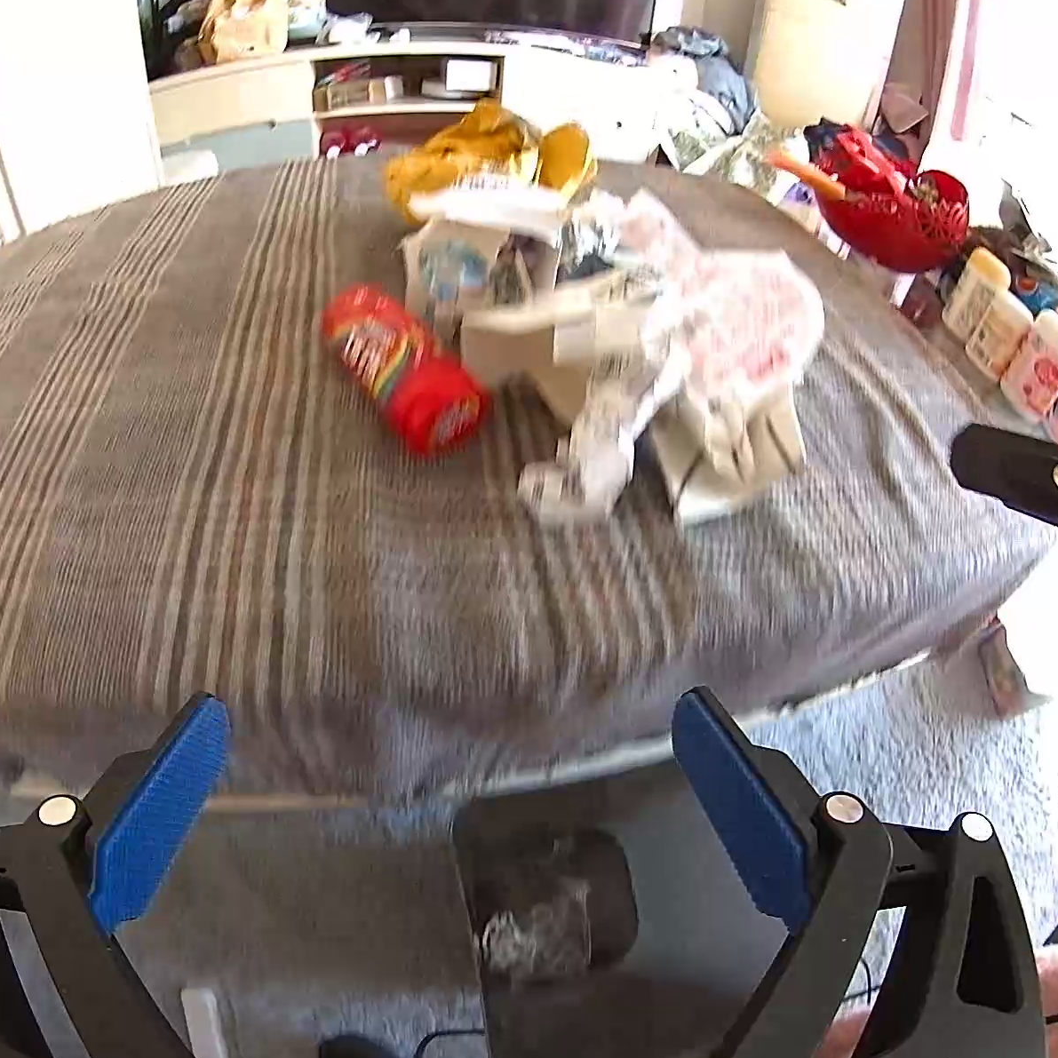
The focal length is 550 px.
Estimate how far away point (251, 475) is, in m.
0.200
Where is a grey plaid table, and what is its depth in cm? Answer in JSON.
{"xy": [98, 467], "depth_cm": 20.1}
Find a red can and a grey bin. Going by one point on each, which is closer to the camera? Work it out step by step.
Red can: at (403, 369), depth ≈ 19.8 cm
Grey bin: at (545, 938), depth ≈ 38.4 cm
Depths: 19.8 < 38.4
Closer to the camera: red can
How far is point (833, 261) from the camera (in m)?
0.382
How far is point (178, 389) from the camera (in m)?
0.230
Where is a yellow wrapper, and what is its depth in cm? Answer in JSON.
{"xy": [489, 160], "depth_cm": 25.3}
